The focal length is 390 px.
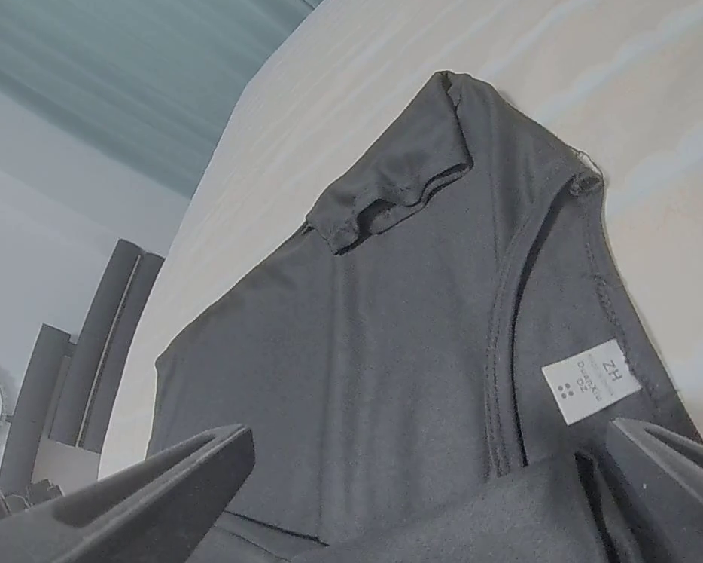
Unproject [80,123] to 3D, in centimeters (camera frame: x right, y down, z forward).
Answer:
(-168.2, -88.8, 204.7)

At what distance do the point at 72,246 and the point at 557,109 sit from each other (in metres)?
2.69

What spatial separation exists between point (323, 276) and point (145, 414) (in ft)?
1.61

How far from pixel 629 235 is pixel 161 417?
1.861ft

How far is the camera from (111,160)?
2.33 m

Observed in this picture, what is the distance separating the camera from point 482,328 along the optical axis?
16.9cm

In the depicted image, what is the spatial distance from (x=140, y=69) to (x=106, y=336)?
1418 mm

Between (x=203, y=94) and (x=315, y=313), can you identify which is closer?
(x=315, y=313)

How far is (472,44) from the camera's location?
27.2cm

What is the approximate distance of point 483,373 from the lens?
16.0 centimetres

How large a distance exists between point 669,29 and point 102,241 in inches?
107.19

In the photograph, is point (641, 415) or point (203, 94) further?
point (203, 94)

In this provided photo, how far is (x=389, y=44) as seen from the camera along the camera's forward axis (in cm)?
41.1

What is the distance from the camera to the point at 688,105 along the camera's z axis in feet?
0.39

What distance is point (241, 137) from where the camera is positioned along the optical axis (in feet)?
2.91

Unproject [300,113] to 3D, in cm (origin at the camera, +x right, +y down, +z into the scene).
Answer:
(-8.3, -25.2, 56.5)

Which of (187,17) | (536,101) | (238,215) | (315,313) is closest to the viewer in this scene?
(536,101)

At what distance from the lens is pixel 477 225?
19.4 centimetres

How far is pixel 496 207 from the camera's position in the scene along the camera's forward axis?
0.18 meters

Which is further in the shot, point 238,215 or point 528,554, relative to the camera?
point 238,215

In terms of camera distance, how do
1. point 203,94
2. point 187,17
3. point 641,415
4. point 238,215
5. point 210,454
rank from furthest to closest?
point 203,94 > point 187,17 > point 238,215 > point 641,415 > point 210,454

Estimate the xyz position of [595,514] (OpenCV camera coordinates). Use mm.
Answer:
(75, 78, 101)

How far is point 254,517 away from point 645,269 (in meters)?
0.28
